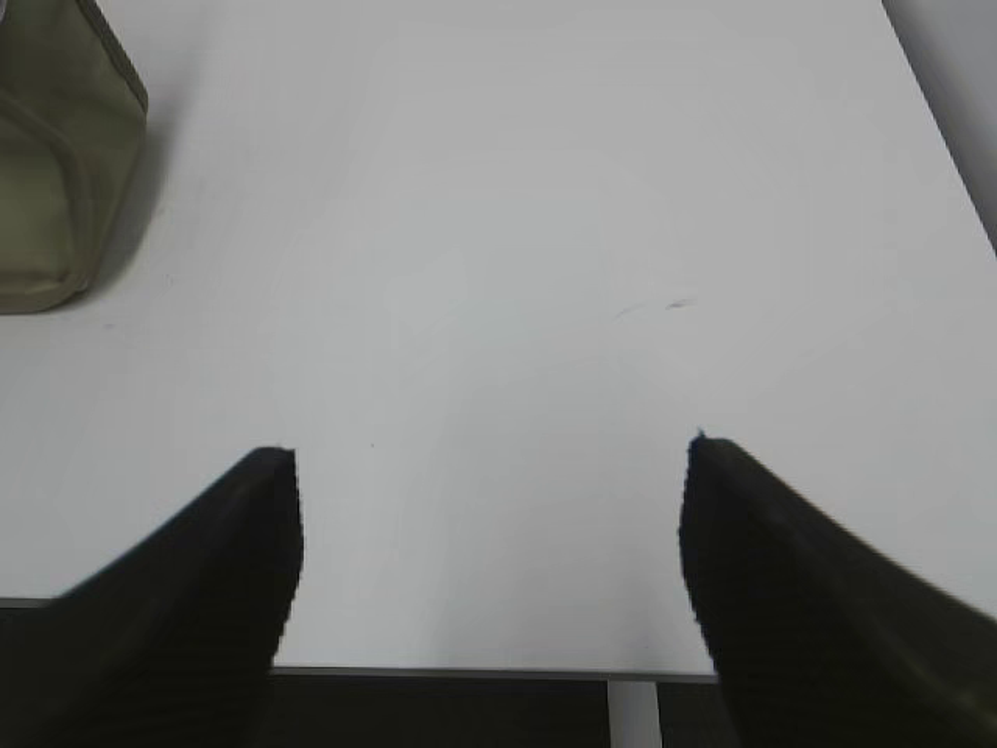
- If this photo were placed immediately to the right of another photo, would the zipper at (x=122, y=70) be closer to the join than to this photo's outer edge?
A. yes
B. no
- A
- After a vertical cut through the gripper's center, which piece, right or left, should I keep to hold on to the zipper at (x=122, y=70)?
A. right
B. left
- B
